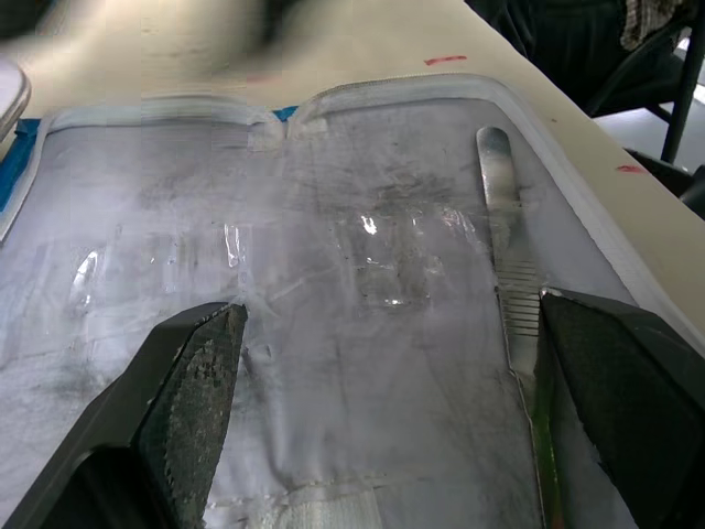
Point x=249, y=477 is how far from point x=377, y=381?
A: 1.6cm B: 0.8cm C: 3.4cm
C: 3.4cm
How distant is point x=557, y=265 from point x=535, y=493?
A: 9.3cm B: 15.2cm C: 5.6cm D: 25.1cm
C: 5.6cm
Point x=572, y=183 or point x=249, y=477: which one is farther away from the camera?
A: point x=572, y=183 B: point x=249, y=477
A: point x=572, y=183
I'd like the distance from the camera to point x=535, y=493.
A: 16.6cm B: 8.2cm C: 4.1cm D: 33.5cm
B: 8.2cm
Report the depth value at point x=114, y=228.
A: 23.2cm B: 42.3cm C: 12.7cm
C: 12.7cm
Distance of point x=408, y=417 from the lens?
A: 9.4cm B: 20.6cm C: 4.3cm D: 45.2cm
A: 9.4cm
